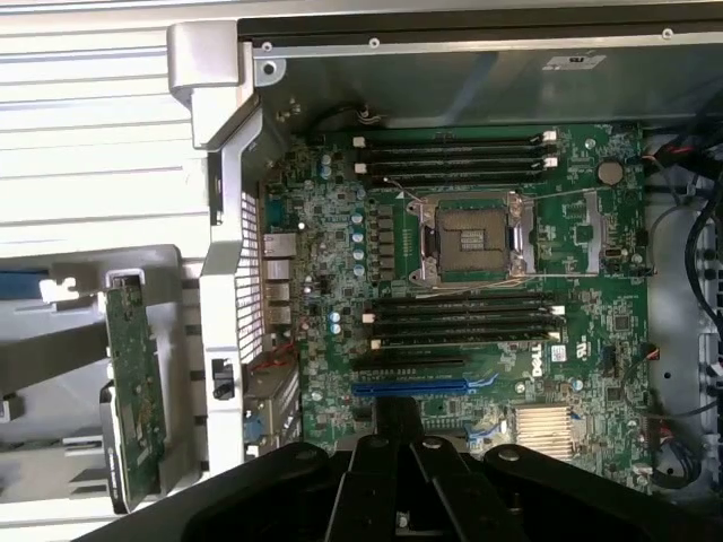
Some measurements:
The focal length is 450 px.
Question: What's the CPU socket's width (m)?
Answer: roughly 0.085 m

Question: Can you tell how far the CPU socket is from the camera (m)?
Answer: roughly 0.354 m

